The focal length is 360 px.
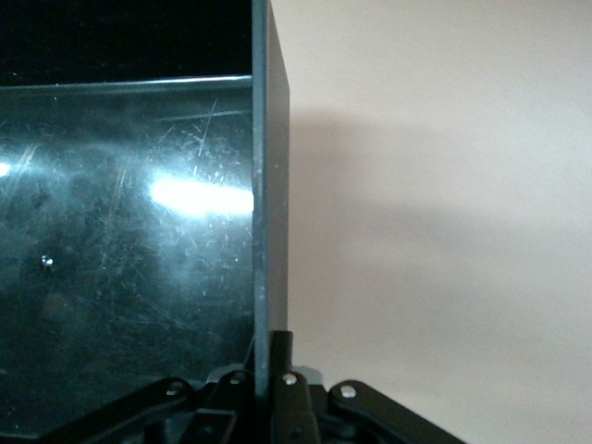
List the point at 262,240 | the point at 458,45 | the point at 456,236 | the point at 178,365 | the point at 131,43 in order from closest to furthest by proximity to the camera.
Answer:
1. the point at 262,240
2. the point at 131,43
3. the point at 178,365
4. the point at 458,45
5. the point at 456,236

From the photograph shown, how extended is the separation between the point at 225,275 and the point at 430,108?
0.774 feet

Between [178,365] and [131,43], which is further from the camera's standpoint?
[178,365]

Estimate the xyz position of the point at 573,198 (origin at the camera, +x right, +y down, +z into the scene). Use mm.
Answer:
(258, -23, 331)

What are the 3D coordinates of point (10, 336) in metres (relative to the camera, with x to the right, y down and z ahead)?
(-0.185, 0.073, 0.228)

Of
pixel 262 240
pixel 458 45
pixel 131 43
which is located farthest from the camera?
pixel 458 45

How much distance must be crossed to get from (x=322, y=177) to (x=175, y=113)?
15.7cm

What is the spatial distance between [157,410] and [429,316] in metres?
0.315

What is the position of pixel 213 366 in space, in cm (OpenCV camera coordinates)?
(-5.2, 8.7, 21.7)

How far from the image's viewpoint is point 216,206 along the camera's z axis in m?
0.215

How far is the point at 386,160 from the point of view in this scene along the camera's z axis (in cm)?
33.2

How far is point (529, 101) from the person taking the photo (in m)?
0.316

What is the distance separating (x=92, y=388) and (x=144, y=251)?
0.094 metres

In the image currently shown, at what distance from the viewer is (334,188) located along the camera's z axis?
0.339 metres

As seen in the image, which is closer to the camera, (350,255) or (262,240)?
(262,240)

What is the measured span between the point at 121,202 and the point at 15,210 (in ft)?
0.237

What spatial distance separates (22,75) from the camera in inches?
8.33

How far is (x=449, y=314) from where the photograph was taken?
360 mm

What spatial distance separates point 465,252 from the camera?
34.6 centimetres

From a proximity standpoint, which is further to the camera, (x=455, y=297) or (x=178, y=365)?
(x=455, y=297)

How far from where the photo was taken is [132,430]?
0.094 metres

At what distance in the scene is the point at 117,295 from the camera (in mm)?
221

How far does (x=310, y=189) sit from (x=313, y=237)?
47mm
